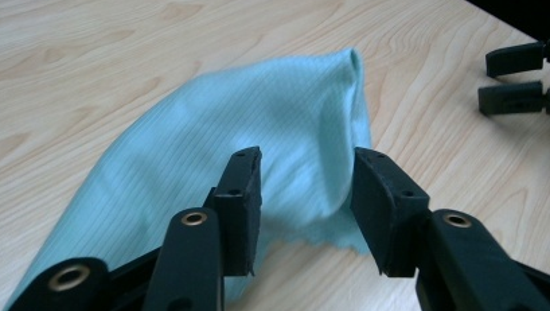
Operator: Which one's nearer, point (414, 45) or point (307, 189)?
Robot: point (307, 189)
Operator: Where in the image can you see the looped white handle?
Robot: not in view
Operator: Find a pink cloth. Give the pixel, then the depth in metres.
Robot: no pink cloth visible
